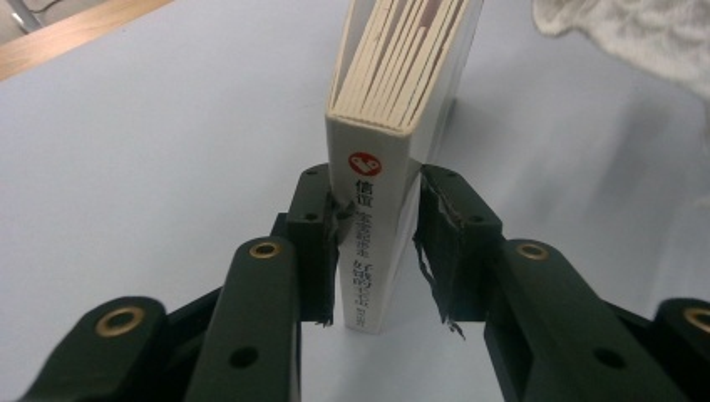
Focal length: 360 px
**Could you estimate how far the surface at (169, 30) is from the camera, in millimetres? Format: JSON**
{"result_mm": 313}

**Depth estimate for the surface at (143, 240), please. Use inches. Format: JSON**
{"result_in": 8}

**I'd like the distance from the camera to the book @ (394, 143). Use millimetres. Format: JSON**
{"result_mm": 74}

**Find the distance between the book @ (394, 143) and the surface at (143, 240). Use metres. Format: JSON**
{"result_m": 0.18}

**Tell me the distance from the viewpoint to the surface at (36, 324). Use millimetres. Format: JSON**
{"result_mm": 170}

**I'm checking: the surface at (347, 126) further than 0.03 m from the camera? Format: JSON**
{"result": true}

